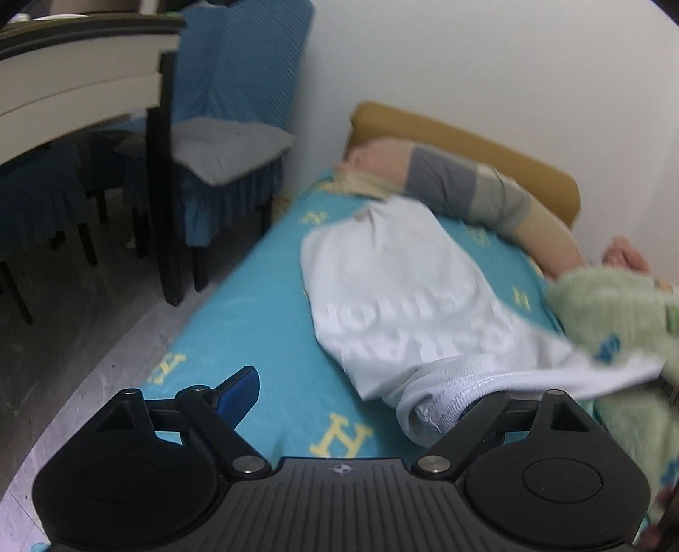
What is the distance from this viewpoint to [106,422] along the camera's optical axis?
6.9 centimetres

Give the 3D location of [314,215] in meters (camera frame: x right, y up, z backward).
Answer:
(-0.053, 0.154, -0.601)

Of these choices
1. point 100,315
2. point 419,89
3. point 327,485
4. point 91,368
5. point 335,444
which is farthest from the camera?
point 419,89

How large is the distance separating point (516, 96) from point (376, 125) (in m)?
0.523

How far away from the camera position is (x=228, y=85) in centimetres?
87.9

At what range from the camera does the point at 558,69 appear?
67.9 cm

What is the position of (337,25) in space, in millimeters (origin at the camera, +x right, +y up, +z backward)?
(-18, 968, -827)

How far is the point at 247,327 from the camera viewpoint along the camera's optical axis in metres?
0.375

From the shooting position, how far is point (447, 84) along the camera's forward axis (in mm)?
866

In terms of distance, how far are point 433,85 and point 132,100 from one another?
36.28 inches

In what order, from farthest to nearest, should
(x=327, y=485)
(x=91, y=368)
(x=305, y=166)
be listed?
1. (x=305, y=166)
2. (x=91, y=368)
3. (x=327, y=485)

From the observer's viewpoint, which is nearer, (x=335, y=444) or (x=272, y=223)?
(x=335, y=444)

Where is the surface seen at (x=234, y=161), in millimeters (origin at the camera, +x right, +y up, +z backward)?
(-278, 346, -734)

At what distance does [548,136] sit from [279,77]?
94.4 centimetres

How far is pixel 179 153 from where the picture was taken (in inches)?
25.21

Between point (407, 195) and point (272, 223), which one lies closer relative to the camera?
point (407, 195)

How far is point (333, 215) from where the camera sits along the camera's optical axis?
616 mm

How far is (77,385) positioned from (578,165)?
175.9 cm

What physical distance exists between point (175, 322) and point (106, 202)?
0.942 m

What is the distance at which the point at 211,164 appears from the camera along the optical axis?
2.208 ft

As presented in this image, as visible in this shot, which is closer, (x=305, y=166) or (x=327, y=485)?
(x=327, y=485)

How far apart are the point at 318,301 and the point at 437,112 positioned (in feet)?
3.044

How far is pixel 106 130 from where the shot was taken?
0.788m
